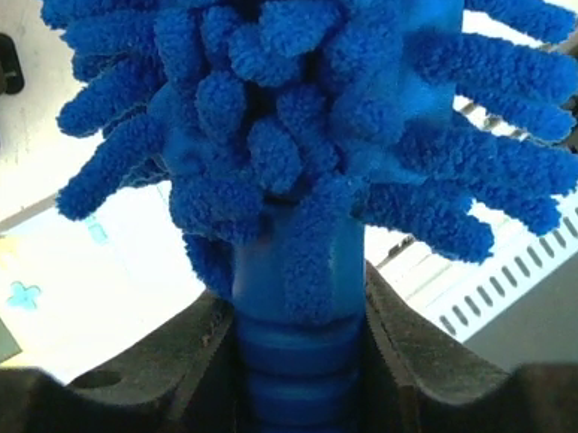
Q: Compared with the surface at 360,374, is the surface at 197,427 closer to the camera? Yes or no?
A: yes
Q: Compared with the surface at 517,265, is the surface at 401,188 closer to the camera? Yes or no?
A: yes
Q: What's the depth to the surface at 532,160? Use cm.
A: 8.4 cm
Q: What's the z-distance of the surface at 284,227 from the camera? Use cm.
A: 9.7 cm
Q: The surface at 532,160 to the surface at 360,374, how far? Use cm.
A: 5.0 cm
Q: If you stretched a string from the surface at 302,20 straight to the surface at 401,188, how long would it be? Use cm.
A: 3.2 cm
Q: the surface at 302,20 further than 4 cm from cam
Yes or no?
A: yes
